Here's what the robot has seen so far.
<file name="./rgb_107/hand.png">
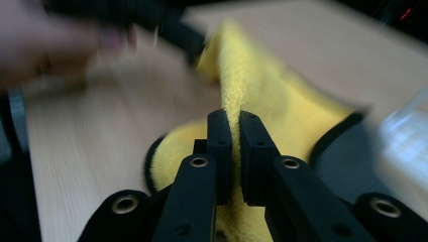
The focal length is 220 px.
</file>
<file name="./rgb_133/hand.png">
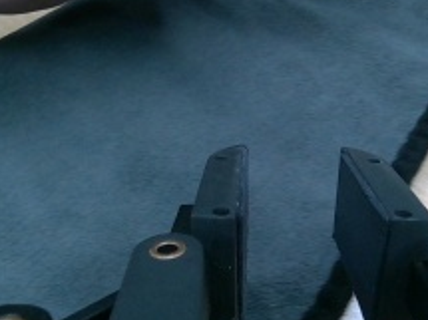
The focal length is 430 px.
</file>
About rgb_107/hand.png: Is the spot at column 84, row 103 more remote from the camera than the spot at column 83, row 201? Yes.
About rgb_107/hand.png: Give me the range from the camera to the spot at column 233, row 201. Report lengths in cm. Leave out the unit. 9.2
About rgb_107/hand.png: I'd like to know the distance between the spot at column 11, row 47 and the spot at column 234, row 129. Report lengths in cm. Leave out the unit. 18.8
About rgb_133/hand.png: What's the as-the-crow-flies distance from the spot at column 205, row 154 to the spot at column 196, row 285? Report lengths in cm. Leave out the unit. 11.3
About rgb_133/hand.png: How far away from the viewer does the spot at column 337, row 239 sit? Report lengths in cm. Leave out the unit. 10.5
